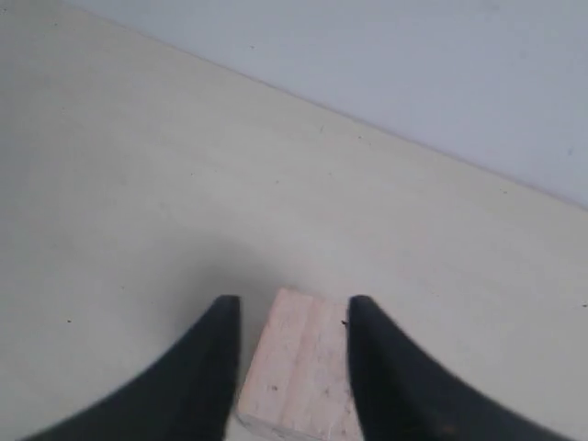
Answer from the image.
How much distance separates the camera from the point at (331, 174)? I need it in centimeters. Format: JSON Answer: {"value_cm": 35.0}
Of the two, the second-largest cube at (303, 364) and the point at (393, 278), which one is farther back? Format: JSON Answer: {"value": "point at (393, 278)"}
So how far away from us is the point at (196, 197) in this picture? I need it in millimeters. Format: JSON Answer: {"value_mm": 338}
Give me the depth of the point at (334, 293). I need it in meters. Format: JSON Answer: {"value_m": 0.292}
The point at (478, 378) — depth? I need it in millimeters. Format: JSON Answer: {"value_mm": 261}
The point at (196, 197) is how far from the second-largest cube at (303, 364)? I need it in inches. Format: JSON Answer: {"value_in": 6.8}
